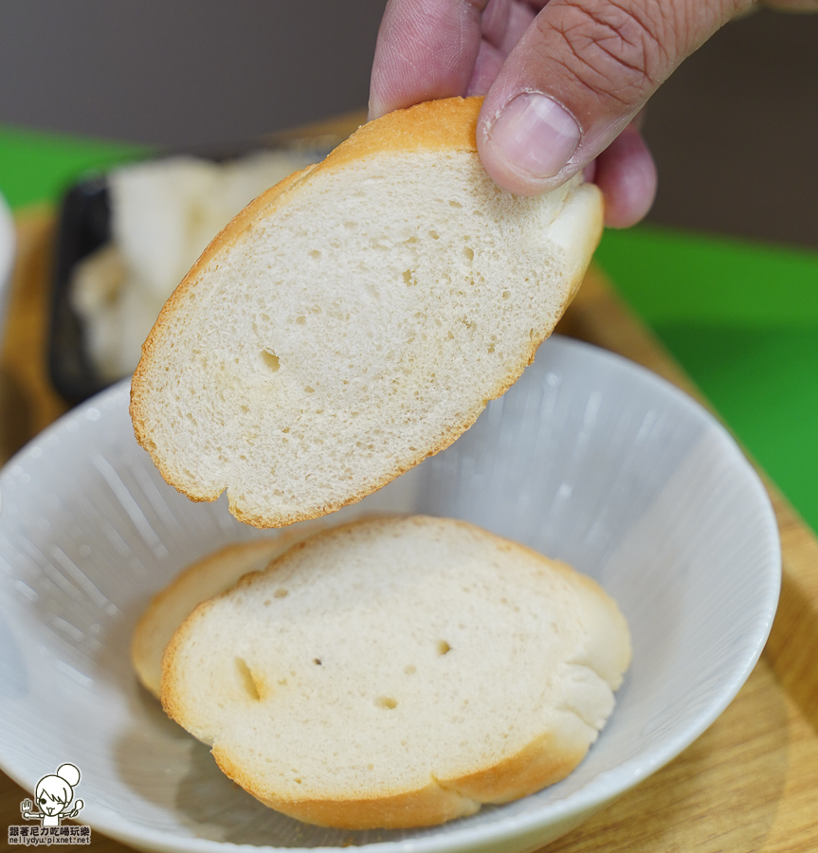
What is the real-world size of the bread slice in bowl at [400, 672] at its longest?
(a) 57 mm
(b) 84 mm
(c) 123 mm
(b) 84 mm
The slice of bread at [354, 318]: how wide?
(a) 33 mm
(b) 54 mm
(b) 54 mm
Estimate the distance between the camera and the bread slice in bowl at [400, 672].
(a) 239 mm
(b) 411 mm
(a) 239 mm
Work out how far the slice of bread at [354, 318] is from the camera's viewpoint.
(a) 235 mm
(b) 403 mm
(a) 235 mm
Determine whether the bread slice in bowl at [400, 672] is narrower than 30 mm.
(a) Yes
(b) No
(b) No
